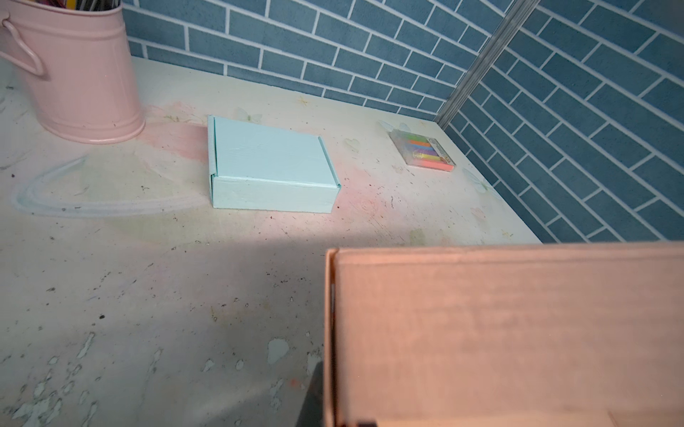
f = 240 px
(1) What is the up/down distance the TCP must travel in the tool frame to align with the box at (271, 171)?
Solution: up by 22 millimetres
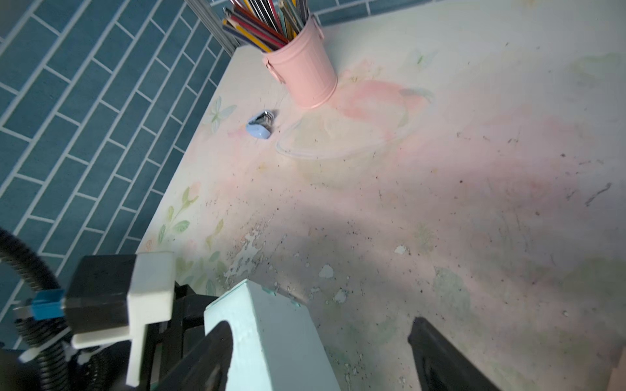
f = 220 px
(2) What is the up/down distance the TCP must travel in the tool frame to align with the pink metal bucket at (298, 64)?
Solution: up by 116 millimetres
